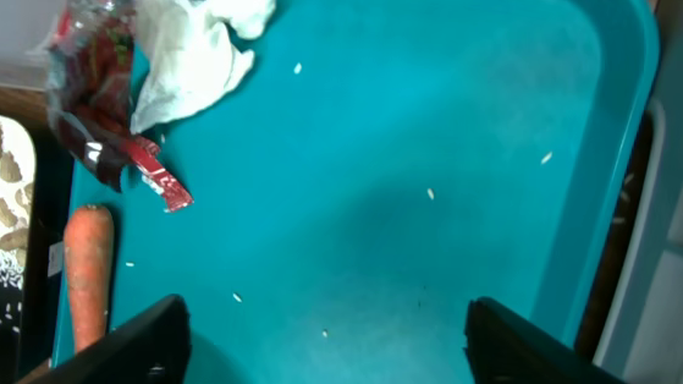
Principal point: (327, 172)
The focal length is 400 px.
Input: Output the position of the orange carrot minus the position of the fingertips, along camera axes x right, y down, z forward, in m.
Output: (-0.148, -0.002, 0.152)
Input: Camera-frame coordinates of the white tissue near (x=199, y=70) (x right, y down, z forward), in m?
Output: (-0.069, -0.054, 0.212)
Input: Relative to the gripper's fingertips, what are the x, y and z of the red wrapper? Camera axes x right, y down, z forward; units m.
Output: (-0.111, -0.091, 0.090)
